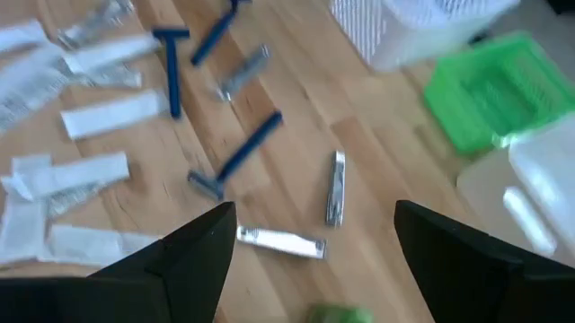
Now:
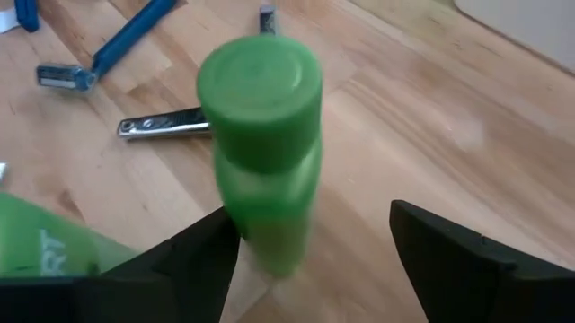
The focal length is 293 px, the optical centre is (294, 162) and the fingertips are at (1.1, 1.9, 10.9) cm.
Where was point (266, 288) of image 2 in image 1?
out of view
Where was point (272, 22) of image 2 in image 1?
[342, 173]
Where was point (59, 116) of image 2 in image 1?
[194, 203]
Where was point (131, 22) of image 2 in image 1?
[248, 143]
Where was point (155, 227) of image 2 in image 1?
[254, 307]
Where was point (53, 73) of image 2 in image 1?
[200, 179]
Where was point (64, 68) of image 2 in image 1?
[207, 180]
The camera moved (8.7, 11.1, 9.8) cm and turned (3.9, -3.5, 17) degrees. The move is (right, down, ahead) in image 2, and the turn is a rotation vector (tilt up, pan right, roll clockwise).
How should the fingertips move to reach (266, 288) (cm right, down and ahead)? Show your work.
In image 1: out of view, so can't triangulate
Depth by eye ≈ 12.7 cm
Right of the camera = (x - centre x) × depth / focal length = (266 - 294) × 12.7 / 293 = -1.2 cm
Down from the camera = (y - centre y) × depth / focal length = (288 - 162) × 12.7 / 293 = 5.5 cm
From the fingertips = (right, down, depth) - fingertips = (-1.2, 5.5, 12.7) - (1.1, 1.9, 10.9) = (-2.3, 3.6, 1.8) cm
Would closing now pinch that exact spot? no
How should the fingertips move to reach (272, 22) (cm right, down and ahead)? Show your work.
In image 1: (342, 173)
Lens distortion: small
Without the rotation = (342, 173) rotated by (-3.9, 3.5, -17) degrees = (365, 176)
Parallax in y = 176 - 22 = 154 px
Pixels from centre = 176 - 162 = 14 px
Depth = (focal length × move down - pixels from centre × move ahead) / parallax = (293 × 11.1 - 14 × 9.8) / 154 = (3252.3 - 137.2) / 154 = 3115.1 / 154 = 20.2 cm
Right of the camera = (x - centre x) × depth / focal length = (272 - 294) × 20.2 / 293 = -1.5 cm
Down from the camera = (y - centre y) × depth / focal length = (22 - 162) × 20.2 / 293 = -9.7 cm
From the fingertips = (right, down, depth) - fingertips = (-1.5, -9.7, 20.2) - (1.1, 1.9, 10.9) = (-2.6, -11.6, 9.3) cm
Would closing now pinch that exact spot? no
